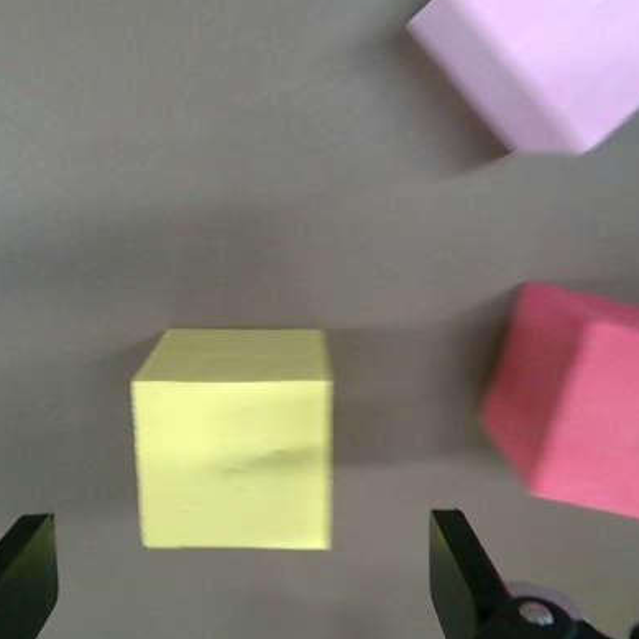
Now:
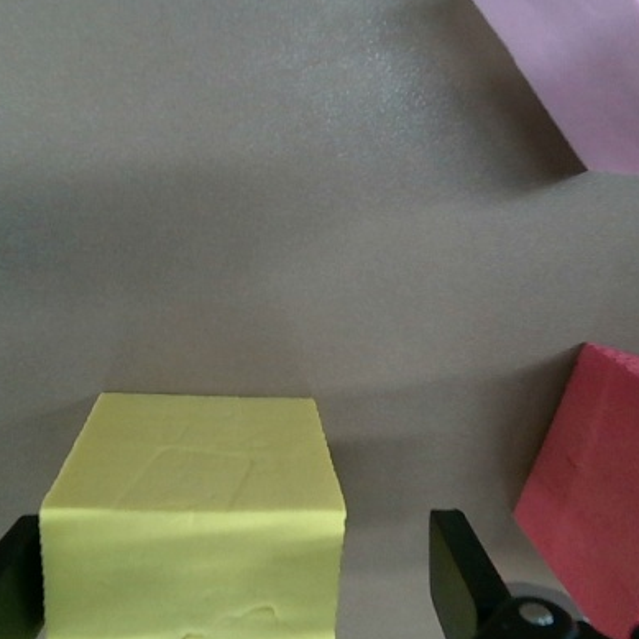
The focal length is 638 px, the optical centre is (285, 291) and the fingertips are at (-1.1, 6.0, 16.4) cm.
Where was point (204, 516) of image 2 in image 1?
[236, 385]
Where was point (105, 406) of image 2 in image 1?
[171, 335]
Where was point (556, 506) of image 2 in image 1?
[504, 402]
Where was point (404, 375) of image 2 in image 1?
[388, 311]
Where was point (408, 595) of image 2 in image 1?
[400, 482]
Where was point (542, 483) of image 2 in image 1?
[496, 388]
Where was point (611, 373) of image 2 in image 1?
[538, 300]
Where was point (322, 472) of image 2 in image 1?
[319, 363]
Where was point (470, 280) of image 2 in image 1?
[432, 238]
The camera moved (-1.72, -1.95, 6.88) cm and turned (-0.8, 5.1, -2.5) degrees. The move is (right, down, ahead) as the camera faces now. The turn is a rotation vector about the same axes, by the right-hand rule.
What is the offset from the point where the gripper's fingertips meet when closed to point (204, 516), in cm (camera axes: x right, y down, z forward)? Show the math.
Match in image 1: (236, 385)
Lens distortion: small
Corrected for the turn = (236, 385) rotated by (0.8, -5.1, 2.5) degrees = (175, 373)
Disparity in y = 373 − 516 = -143 px
Pixels from centre = 373 − 291 = 82 px
Depth = (focal length × move down − pixels from centre × move ahead) / disparity = (638 × (-1.95) − 82 × 6.88) / (-143) = (-1244.1 − 564.16) / (-143) = -1808.26 / (-143) = 12.6 cm
Right of the camera = (x − centre x) × depth / focal length = (204 − 285) × 12.6 / 638 = -1.6 cm
Down from the camera = (y − centre y) × depth / focal length = (516 − 291) × 12.6 / 638 = 4.4 cm
From the fingertips = (right, down, depth) − fingertips = (-1.6, 4.4, 12.6) − (-1.1, 6.0, 16.4) = (-0.5, -1.6, -3.8) cm
If I closed now, would that point be between the fingertips? no
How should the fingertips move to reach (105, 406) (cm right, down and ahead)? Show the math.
Match in image 1: (171, 335)
Lens distortion: small
Corrected for the turn = (171, 335) rotated by (0.8, -5.1, 2.5) degrees = (110, 320)
Disparity in y = 320 − 406 = -86 px
Pixels from centre = 320 − 291 = 29 px
Depth = (focal length × move down − pixels from centre × move ahead) / disparity = (638 × (-1.95) − 29 × 6.88) / (-86) = (-1244.1 − 199.52) / (-86) = -1443.62 / (-86) = 16.8 cm
Right of the camera = (x − centre x) × depth / focal length = (105 − 285) × 16.8 / 638 = -4.7 cm
Down from the camera = (y − centre y) × depth / focal length = (406 − 291) × 16.8 / 638 = 3.0 cm
From the fingertips = (right, down, depth) − fingertips = (-4.7, 3.0, 16.8) − (-1.1, 6.0, 16.4) = (-3.6, -3.0, 0.4) cm
If I closed now, would that point be between the fingertips? no
